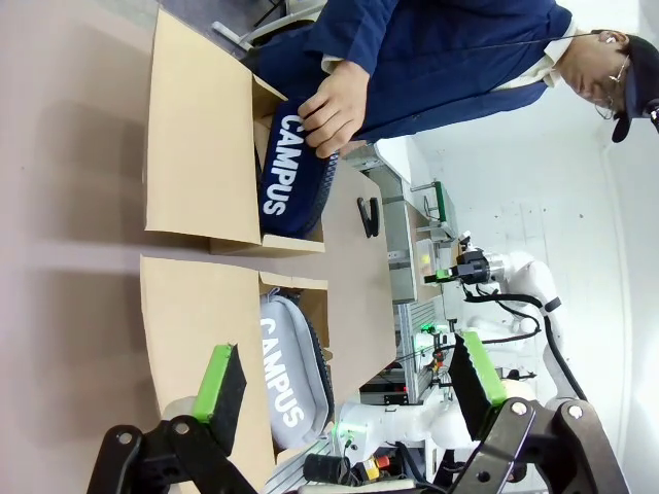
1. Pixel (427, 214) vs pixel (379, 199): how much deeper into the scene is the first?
1.28 meters
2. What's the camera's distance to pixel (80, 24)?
0.30 meters
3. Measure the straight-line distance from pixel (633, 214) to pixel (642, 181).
0.32 meters
